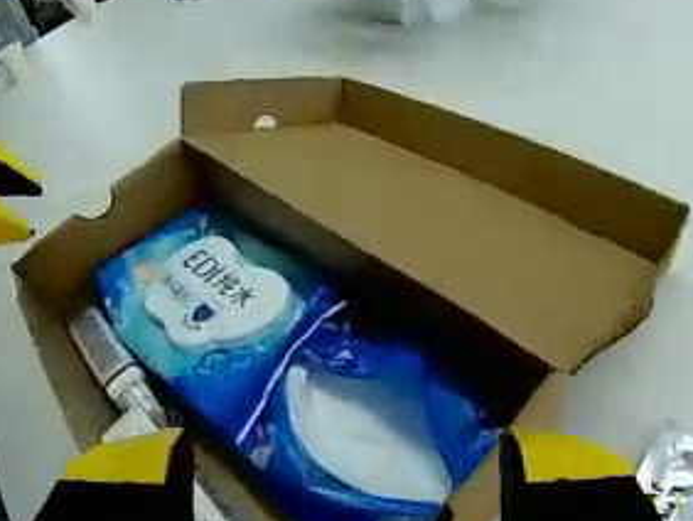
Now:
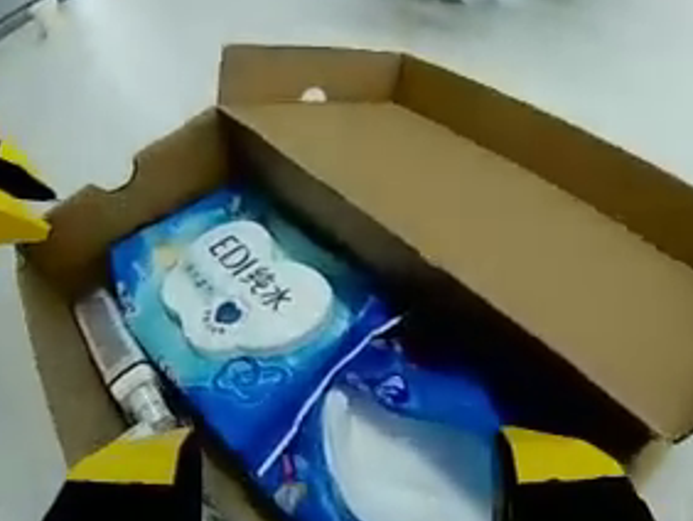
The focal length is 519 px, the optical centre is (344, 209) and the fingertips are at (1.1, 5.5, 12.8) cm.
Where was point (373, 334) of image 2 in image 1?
[323, 317]
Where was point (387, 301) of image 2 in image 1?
[334, 289]
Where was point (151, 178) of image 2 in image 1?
[127, 205]
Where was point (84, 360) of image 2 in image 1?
[81, 369]
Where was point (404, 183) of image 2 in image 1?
[345, 191]
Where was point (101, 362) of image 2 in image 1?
[96, 369]
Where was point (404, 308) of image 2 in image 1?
[349, 294]
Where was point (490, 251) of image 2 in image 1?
[426, 244]
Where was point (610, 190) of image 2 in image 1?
[533, 182]
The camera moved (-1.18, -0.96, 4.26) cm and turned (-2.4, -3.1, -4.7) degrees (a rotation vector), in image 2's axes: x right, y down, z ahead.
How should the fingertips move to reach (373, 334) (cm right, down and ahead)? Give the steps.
Same point in image 1: (323, 317)
Lens distortion: small
Corrected for the turn = (323, 317) rotated by (2.4, 3.1, 4.7) degrees = (343, 293)
Parallax in y = 293 - 334 = -41 px
Pixels from centre = 293 - 209 = 84 px
Depth = (focal length * move down - pixels from centre * move ahead) / parallax = (519 * (-0.96) - 84 * 4.26) / (-41) = (-498.24 - 357.84) / (-41) = -856.08 / (-41) = 20.9 cm
Right of the camera: about 1.2 cm
Down from the camera: about 5.2 cm
Offset = (right, down, depth) - fingertips = (1.2, 5.2, 20.9) - (1.1, 5.5, 12.8) = (0.1, -0.3, 8.1) cm
Would closing now pinch that exact spot? no
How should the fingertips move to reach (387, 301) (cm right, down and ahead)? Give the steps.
Same point in image 1: (334, 289)
Lens distortion: small
Corrected for the turn = (334, 289) rotated by (2.4, 3.1, 4.7) degrees = (356, 267)
Parallax in y = 267 - 301 = -34 px
Pixels from centre = 267 - 209 = 58 px
Depth = (focal length * move down - pixels from centre * move ahead) / parallax = (519 * (-0.96) - 58 * 4.26) / (-34) = (-498.24 - 247.08) / (-34) = -745.32 / (-34) = 21.9 cm
Right of the camera = (x - centre x) * depth / focal length = (387 - 344) * 21.9 / 519 = 1.8 cm
Down from the camera = (y - centre y) * depth / focal length = (301 - 209) * 21.9 / 519 = 3.9 cm
Offset = (right, down, depth) - fingertips = (1.8, 3.9, 21.9) - (1.1, 5.5, 12.8) = (0.7, -1.6, 9.1) cm
Would closing now pinch that exact spot? no
